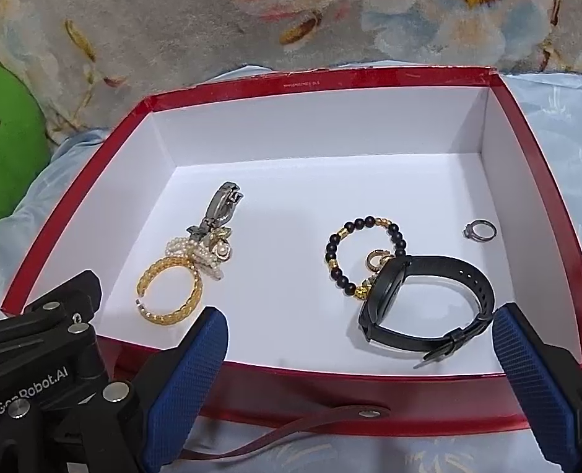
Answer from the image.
Is the black watch seen at 429,305 out past 400 mm from the camera? (Y/N)
N
Which of the silver watch seen at 219,203 or the red box seen at 78,195 is the shorter distance from the camera?
The red box
distance camera the spot at pixel 327,455
(in millimetres)
192 mm
What is the true 3D distance from the spot at pixel 478,59 to the silver watch seen at 219,203 (millimetres)?
327 mm
Distance from camera to the spot at pixel 485,91: does it exceed 180 mm? (Y/N)
Y
Camera-wise, the spot at pixel 397,154 or the spot at pixel 543,350, which is closer?
The spot at pixel 543,350
Estimate the camera's range to the spot at pixel 475,73. (in millimetres)
262 mm
Give the depth of the spot at pixel 500,23 relative to the camera. (in millimetres)
326 mm
